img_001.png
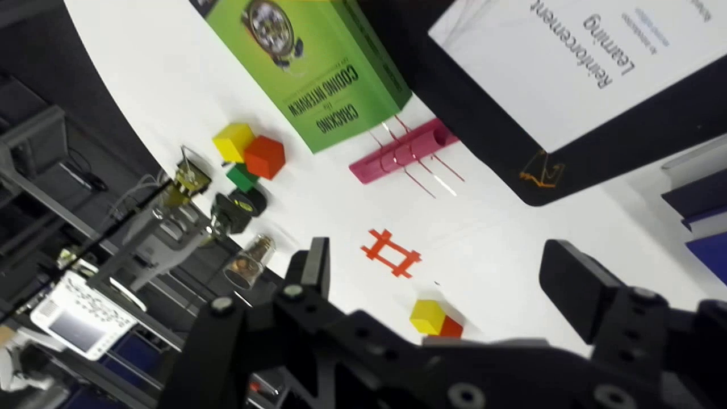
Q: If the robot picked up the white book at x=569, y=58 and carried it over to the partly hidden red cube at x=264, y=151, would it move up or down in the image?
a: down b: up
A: a
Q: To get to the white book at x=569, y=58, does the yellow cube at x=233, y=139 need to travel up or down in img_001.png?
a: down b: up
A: b
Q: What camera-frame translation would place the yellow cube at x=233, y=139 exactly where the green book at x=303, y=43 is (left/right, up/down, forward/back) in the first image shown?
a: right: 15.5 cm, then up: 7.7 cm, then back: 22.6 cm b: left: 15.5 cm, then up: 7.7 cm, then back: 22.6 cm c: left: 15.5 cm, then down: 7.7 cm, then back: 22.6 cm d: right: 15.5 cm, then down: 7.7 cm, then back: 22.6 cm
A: a
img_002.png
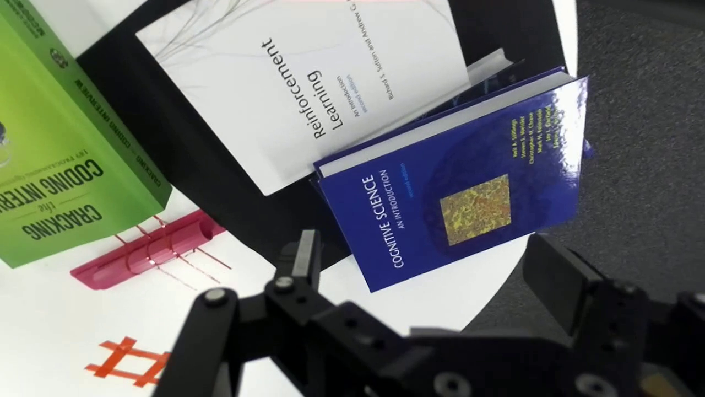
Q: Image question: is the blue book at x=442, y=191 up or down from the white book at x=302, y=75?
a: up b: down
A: b
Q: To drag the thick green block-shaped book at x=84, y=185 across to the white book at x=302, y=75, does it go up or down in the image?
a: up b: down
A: a
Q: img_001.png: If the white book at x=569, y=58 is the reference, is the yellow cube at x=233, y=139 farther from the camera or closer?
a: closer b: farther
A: b
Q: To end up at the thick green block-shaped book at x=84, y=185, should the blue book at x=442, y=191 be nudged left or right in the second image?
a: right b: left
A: b
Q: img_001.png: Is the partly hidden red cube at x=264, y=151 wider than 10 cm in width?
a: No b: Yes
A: a
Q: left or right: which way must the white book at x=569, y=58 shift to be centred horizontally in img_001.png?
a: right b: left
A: b
